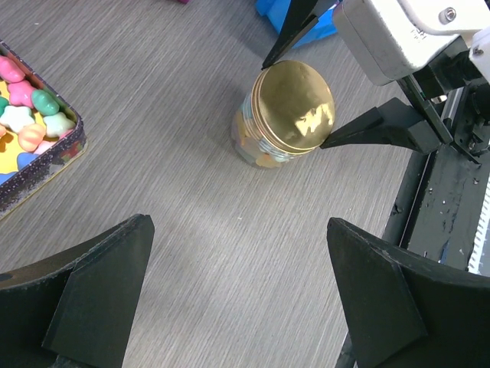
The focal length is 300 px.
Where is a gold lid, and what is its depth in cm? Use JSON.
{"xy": [296, 109], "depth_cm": 26.1}
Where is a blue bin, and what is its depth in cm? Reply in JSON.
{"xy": [318, 32], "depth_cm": 34.5}
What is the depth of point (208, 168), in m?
0.31
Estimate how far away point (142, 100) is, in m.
0.30
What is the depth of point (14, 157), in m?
0.24
